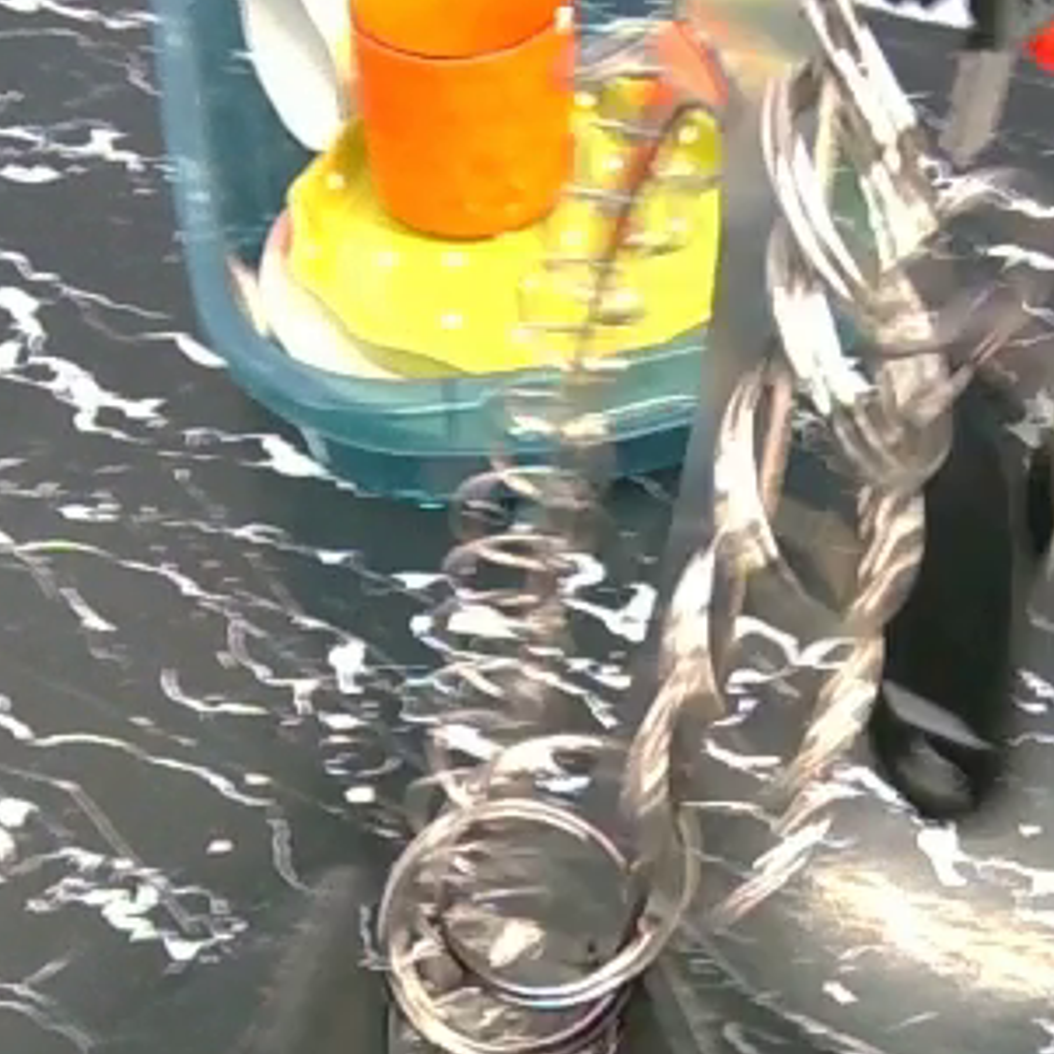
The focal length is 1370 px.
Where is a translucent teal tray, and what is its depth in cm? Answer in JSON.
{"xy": [197, 92], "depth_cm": 53.0}
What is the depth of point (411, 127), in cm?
52.6
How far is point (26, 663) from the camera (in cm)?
49.0
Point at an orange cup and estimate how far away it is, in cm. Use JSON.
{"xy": [463, 85], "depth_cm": 50.1}
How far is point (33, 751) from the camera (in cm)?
47.0
